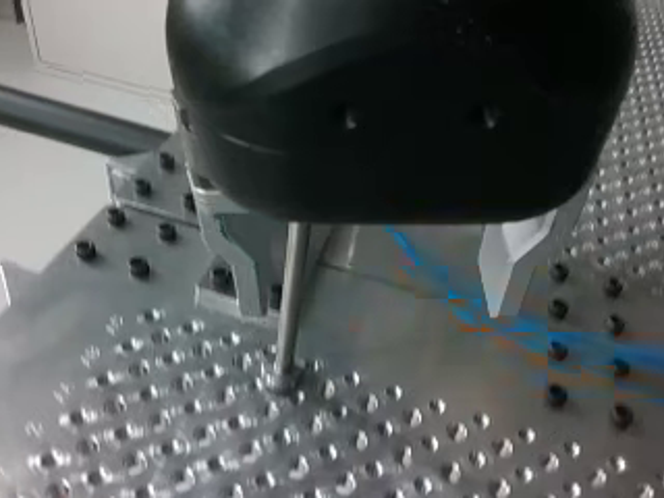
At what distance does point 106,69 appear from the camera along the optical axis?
1770 millimetres

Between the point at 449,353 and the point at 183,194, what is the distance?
17.7cm

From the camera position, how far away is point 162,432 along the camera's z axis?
10.06 inches

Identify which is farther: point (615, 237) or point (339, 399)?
point (615, 237)

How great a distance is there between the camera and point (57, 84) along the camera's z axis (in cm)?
177.9

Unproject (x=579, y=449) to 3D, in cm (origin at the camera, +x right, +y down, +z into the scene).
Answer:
(10.8, 8.7, 27.4)

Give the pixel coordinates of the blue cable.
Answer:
(613, 353)

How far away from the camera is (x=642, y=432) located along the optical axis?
28.5cm

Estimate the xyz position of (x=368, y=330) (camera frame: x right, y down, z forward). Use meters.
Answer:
(0.018, 0.040, 0.310)

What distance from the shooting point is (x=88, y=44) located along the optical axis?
1736mm

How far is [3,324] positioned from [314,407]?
146mm

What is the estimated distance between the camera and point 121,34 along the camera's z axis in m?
1.684

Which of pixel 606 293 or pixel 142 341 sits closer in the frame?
pixel 142 341

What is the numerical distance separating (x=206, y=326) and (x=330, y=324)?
0.060 m

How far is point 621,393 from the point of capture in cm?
30.1

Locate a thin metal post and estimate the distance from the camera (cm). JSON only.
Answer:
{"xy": [293, 297], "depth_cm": 24.8}

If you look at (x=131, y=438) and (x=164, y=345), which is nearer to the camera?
(x=131, y=438)

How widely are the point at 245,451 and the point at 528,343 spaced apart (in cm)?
15.2

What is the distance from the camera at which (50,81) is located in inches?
70.11
